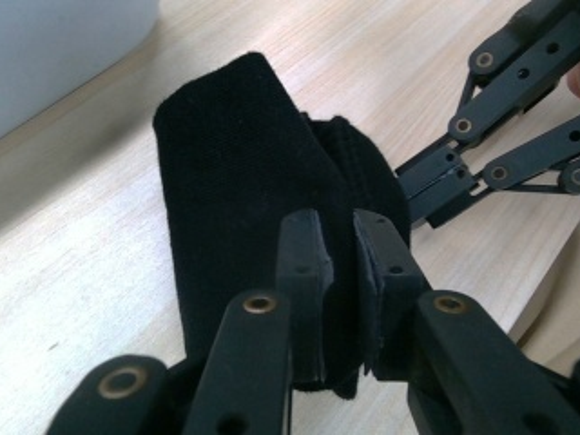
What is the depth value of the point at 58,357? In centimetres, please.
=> 13.4 centimetres
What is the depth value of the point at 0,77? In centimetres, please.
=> 11.6 centimetres
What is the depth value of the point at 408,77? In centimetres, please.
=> 19.7 centimetres
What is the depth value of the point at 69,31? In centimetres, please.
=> 12.3 centimetres
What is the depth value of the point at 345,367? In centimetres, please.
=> 8.9 centimetres
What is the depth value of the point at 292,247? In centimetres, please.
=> 8.6 centimetres
